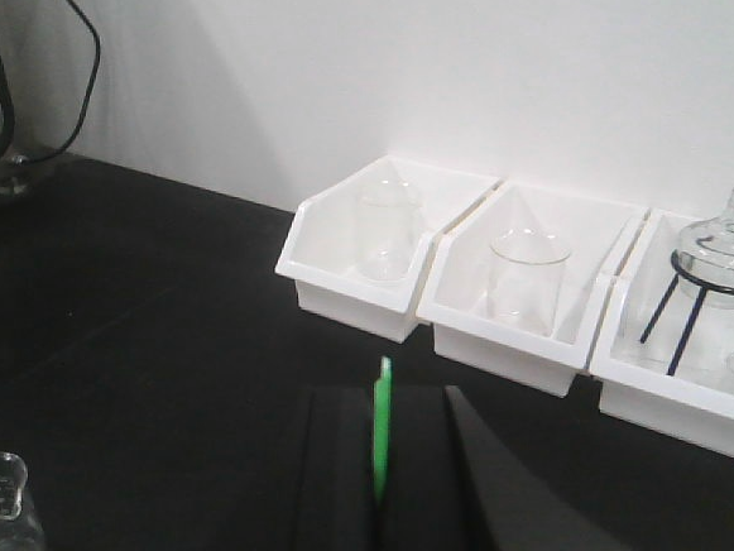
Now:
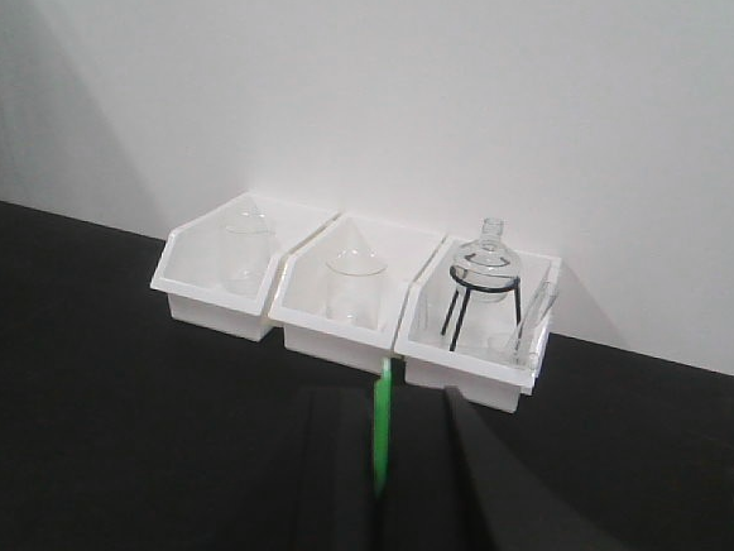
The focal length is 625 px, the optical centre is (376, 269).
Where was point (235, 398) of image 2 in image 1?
hidden
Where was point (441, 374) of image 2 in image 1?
[656, 407]
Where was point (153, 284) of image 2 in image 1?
[278, 269]
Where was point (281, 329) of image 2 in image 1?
[429, 328]
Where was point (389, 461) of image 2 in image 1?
on the gripper
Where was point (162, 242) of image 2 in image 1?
[290, 215]
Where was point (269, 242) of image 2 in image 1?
[413, 216]
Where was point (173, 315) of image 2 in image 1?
[301, 305]
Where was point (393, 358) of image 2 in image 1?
[577, 376]
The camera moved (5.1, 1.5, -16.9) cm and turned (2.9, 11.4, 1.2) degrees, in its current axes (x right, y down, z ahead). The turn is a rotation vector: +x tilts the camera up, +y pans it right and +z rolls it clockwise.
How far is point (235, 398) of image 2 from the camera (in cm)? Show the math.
In image 1: hidden, so can't triangulate
Estimated depth ≈ 68.2 cm
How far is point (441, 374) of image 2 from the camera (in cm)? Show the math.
In image 1: (656, 407)
Lens distortion: small
With the camera's turn undone = (656, 407) rotated by (-2.9, -11.4, -1.2) degrees = (522, 426)
Disparity in x = 522 - 441 = 81 px
Pixels from centre = 522 - 376 = 146 px
Depth = (focal length · move right - pixels from centre · move ahead) / disparity = (625 · 5.1 - 146 · (-16.9)) / 81 = (3187.5 - (-2467.4)) / 81 = 5654.9 / 81 = 69.8 cm
